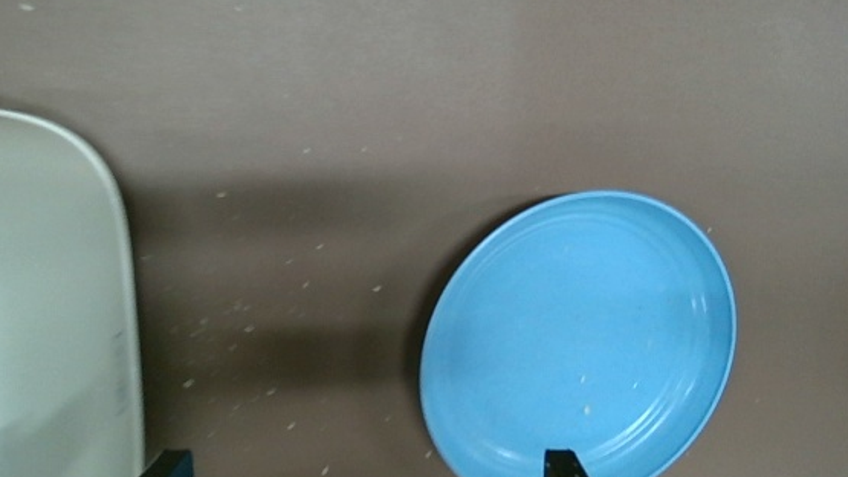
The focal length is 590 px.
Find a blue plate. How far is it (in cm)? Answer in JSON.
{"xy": [579, 340], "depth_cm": 36.3}
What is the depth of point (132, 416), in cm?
29.3
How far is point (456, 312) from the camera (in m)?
0.338
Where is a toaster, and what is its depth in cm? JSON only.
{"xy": [6, 321], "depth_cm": 16.8}
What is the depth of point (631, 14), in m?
0.329
